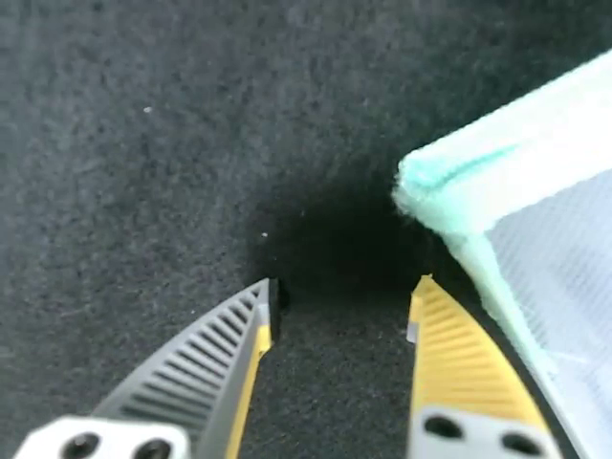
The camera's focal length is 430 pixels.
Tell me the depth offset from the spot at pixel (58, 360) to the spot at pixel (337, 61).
Something like -1.4 inches.
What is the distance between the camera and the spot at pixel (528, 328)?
About 4.6 inches.
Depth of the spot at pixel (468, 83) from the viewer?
Around 3.5 inches.
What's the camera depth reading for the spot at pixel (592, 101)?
The camera is 3.5 inches from the spot at pixel (592, 101).
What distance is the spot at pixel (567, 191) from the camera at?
It's roughly 3.9 inches from the lens.
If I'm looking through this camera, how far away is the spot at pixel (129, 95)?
3.5 inches from the camera.
